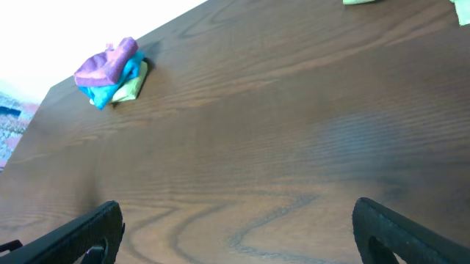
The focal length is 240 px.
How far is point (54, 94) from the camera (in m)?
0.888
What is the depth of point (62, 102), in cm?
79.7
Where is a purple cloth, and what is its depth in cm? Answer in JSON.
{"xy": [98, 73], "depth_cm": 52.4}
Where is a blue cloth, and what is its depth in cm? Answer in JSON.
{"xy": [100, 94], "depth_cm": 54.3}
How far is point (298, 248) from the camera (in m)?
0.241
